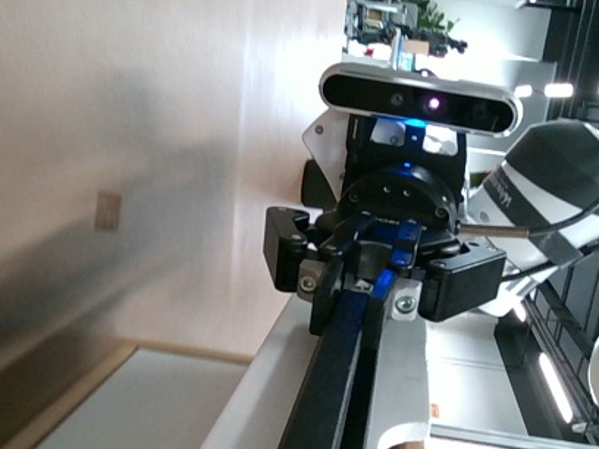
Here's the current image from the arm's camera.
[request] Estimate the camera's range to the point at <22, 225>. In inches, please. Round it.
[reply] 11
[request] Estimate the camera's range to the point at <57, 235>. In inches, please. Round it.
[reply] 12
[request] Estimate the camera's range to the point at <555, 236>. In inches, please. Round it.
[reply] 17
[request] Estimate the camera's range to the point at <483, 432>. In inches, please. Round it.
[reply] 57
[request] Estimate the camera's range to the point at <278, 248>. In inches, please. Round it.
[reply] 11
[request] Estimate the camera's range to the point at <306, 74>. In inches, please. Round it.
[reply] 38
